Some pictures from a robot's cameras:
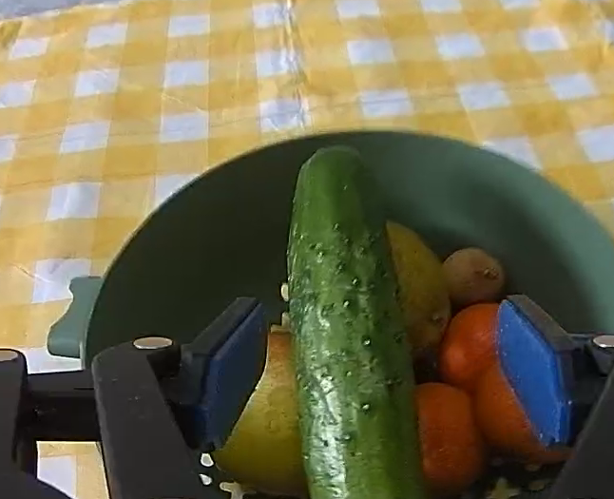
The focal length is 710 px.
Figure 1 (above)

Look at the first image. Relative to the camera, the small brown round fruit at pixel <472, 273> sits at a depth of 29.3 cm.
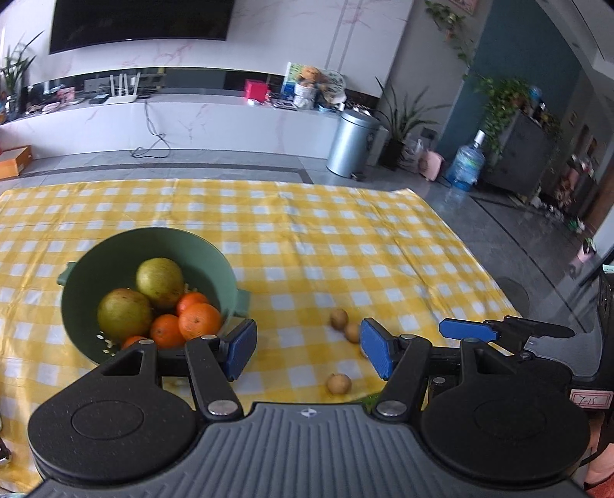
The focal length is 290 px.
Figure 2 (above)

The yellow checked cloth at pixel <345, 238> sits 54.4 cm from the camera.
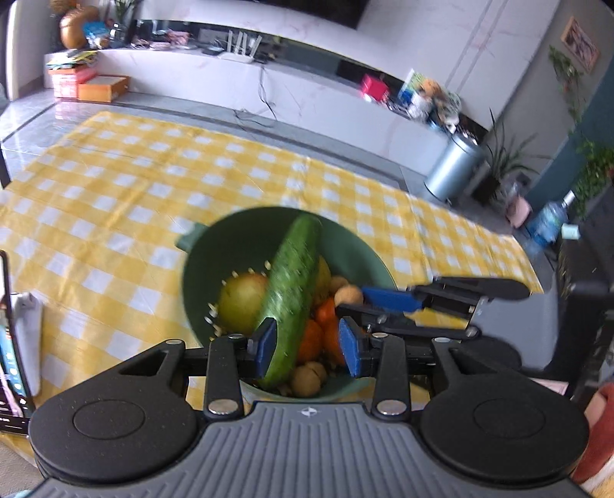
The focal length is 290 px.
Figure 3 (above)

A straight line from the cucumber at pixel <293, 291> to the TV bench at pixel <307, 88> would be 154.7 cm long.
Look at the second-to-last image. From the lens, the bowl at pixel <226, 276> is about 31.1 cm away.
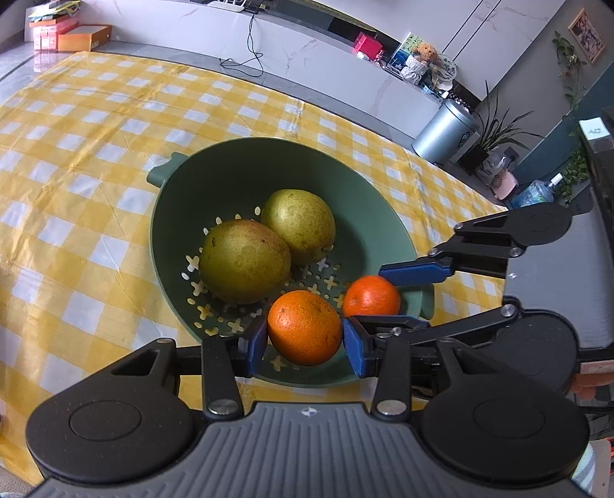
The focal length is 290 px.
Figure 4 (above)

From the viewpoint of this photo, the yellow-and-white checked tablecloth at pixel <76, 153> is 22.1 cm away.
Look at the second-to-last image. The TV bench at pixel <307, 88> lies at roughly 142.0 cm from the camera.
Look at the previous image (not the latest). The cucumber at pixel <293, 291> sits 21.5 cm from the camera.
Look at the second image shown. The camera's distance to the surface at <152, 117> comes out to 136.8 cm.
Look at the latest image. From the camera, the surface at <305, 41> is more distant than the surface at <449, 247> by 104.1 cm.
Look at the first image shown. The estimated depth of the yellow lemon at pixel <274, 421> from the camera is 24.2 cm.
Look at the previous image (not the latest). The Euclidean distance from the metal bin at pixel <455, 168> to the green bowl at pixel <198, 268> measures 163.3 cm.
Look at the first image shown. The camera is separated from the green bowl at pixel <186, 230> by 28.2 cm.
